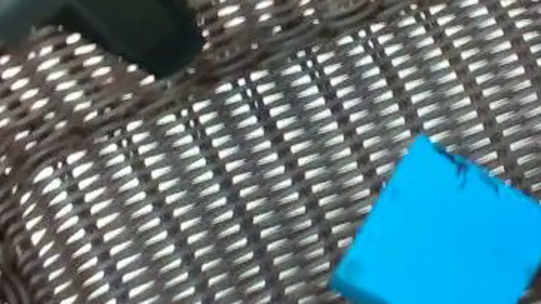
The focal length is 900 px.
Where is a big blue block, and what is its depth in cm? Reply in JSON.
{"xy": [442, 261], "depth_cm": 27.3}
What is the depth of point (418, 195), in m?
0.276
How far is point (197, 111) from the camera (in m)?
0.400
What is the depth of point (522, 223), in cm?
27.5
